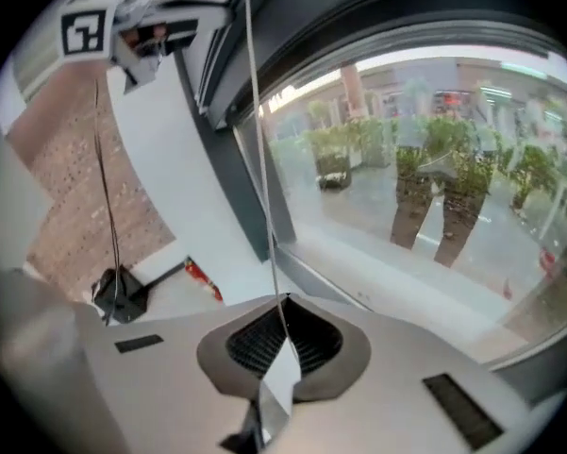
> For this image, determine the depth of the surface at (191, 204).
About 48 centimetres
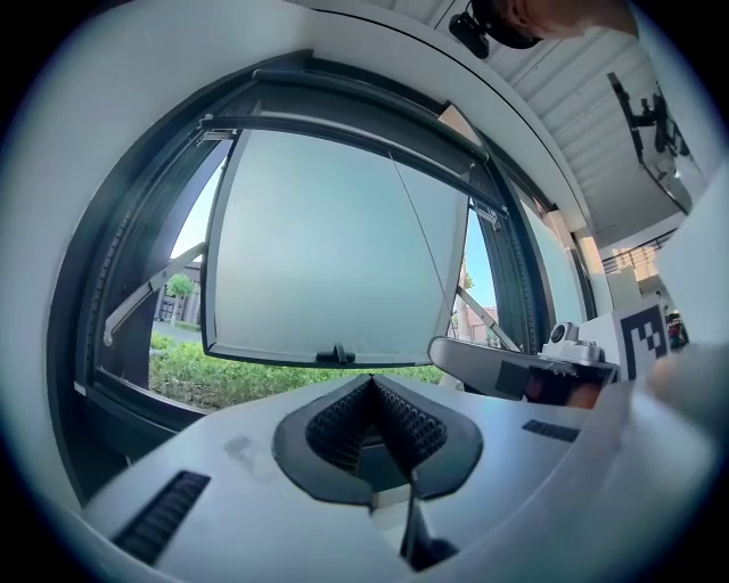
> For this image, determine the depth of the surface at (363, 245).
About 49 centimetres
